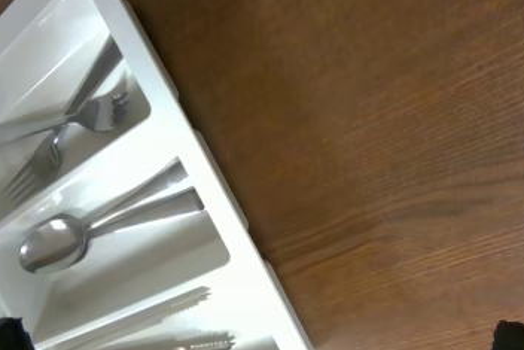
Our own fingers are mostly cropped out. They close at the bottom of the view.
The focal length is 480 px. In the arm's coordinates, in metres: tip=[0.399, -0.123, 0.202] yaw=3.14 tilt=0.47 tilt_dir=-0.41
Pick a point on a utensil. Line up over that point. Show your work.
Utensil: pixel (54, 249)
Where the gripper would land: (411, 146)
Offset right in the image: about -0.272 m
Offset up in the image: about -0.107 m
Image right, in the arm's axes = (cos(yaw), sin(yaw)) = (cos(3.14), sin(3.14)) = (-1.000, 0.002)
Image up, in the arm's axes = (-sin(yaw), cos(yaw)) = (-0.002, -1.000)
Move = offset right * image right + offset up * image up = -0.272 * (-1.000, 0.002) + (-0.107) * (-0.002, -1.000) = (0.272, 0.106) m
New position = tip + move = (0.399, -0.123) + (0.272, 0.106) = (0.671, -0.017) m
Distance to move = sqrt(0.272^2 + 0.106^2) = 0.292 m
Already lined up (within 0.02 m)? 0.292 >= 0.02, so no
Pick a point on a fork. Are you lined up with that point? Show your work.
Fork: pixel (37, 173)
Where the gripper would land: (411, 146)
Offset right in the image: about -0.300 m
Offset up in the image: about -0.049 m
Image right, in the arm's axes = (cos(yaw), sin(yaw)) = (cos(3.14), sin(3.14)) = (-1.000, 0.002)
Image up, in the arm's axes = (-sin(yaw), cos(yaw)) = (-0.002, -1.000)
Move = offset right * image right + offset up * image up = -0.300 * (-1.000, 0.002) + (-0.049) * (-0.002, -1.000) = (0.300, 0.048) m
New position = tip + move = (0.399, -0.123) + (0.300, 0.048) = (0.699, -0.075) m
Distance to move = sqrt(0.300^2 + 0.048^2) = 0.304 m
Lined up (within 0.02 m)? 0.304 >= 0.02, so no
